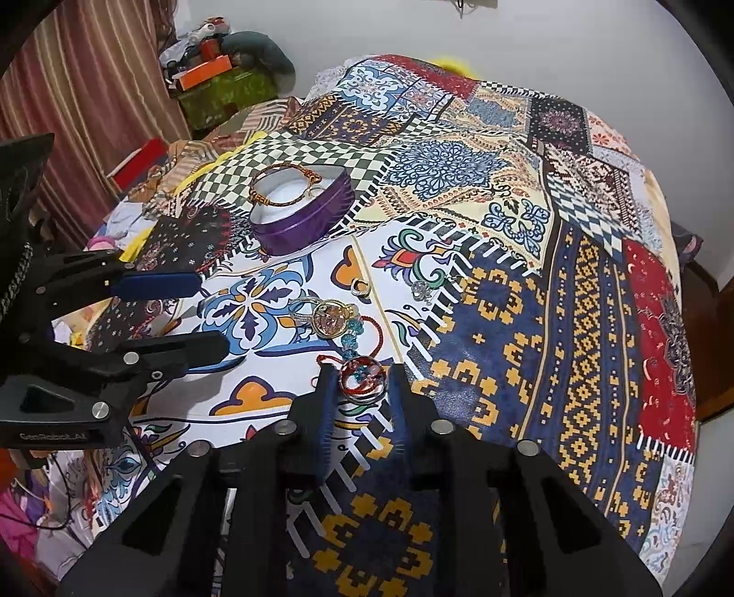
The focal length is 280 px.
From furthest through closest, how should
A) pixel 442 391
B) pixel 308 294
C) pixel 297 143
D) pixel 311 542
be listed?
1. pixel 297 143
2. pixel 308 294
3. pixel 442 391
4. pixel 311 542

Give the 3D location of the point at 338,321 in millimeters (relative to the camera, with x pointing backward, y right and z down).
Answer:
(-149, -10, 9)

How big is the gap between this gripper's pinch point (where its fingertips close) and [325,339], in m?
0.03

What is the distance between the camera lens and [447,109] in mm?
439

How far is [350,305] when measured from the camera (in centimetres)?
15.5

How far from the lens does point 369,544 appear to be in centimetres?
7.1

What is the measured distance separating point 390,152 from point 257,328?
9.53 inches

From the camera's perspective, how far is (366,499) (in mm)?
83

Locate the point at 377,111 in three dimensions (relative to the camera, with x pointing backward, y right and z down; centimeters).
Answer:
(-42.2, 3.5, -34.3)

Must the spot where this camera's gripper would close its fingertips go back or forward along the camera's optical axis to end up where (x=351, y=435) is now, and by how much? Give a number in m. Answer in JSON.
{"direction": "back", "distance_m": 0.023}

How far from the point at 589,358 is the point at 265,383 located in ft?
0.61

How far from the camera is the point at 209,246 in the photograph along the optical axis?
0.26 m

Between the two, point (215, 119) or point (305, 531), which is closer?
point (305, 531)

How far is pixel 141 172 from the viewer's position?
832mm

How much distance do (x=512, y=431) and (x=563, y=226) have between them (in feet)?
0.56

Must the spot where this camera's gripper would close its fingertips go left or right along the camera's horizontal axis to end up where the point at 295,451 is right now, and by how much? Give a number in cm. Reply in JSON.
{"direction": "left", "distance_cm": 1.9}

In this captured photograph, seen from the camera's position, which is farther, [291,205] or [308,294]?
[291,205]

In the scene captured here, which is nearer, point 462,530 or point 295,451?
point 462,530

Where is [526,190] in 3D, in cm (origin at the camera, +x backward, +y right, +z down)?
(-19.8, 14.4, -9.7)

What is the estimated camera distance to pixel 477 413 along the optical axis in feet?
0.36

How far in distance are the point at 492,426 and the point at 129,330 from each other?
0.929ft

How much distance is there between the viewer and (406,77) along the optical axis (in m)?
0.45

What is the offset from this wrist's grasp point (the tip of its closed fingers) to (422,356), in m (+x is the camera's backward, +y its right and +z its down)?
(-0.001, 0.030, -0.012)

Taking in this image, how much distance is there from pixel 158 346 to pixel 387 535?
0.12m

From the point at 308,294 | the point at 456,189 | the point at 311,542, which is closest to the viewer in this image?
the point at 311,542

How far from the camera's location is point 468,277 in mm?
162
